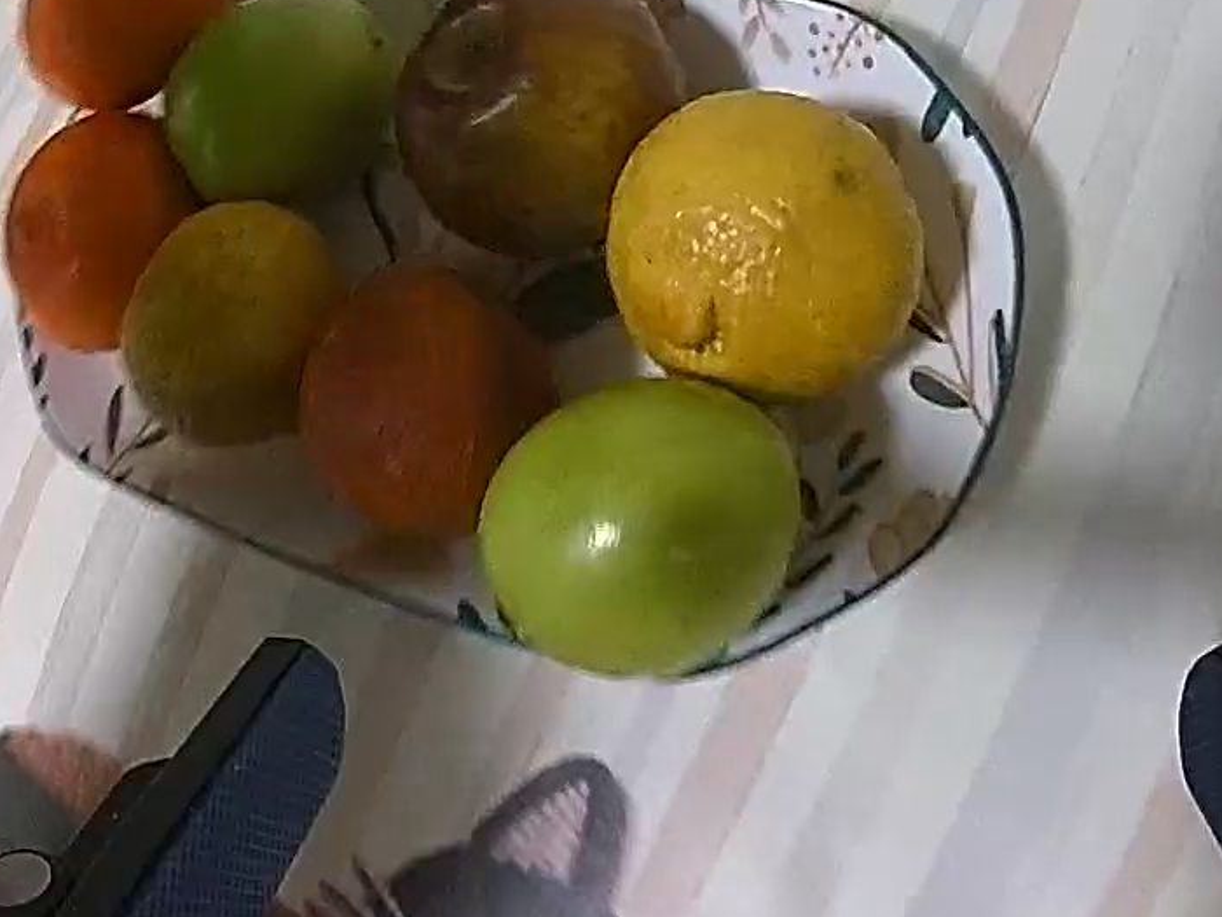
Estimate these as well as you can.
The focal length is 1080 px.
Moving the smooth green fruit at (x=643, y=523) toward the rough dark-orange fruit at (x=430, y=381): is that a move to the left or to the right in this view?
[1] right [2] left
[2] left
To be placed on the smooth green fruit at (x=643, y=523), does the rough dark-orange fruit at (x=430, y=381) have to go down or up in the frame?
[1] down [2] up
[1] down
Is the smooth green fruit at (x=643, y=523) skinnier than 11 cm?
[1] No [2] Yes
[2] Yes
